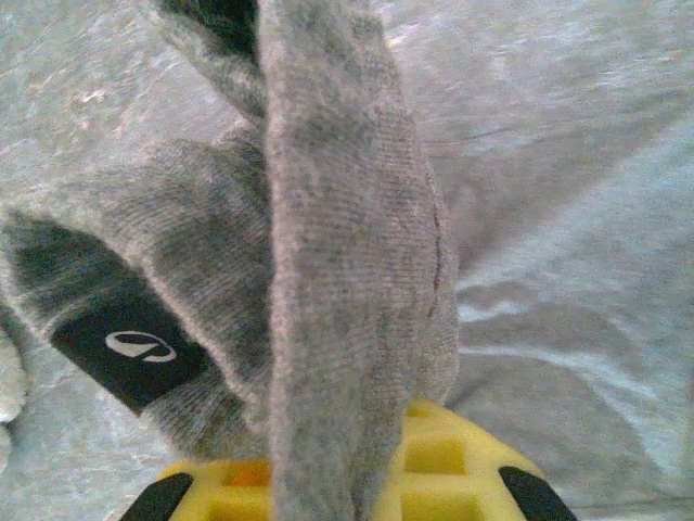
**For this image, determine the depth of point (642, 391). Measure in inches. Number only.**
9.0

**Compute the norm of the vector from point (624, 446) to point (625, 499). Measure in inches. Number only.**
1.2

**is point (54, 153) more distant from the lens than point (624, 446)**
Yes.

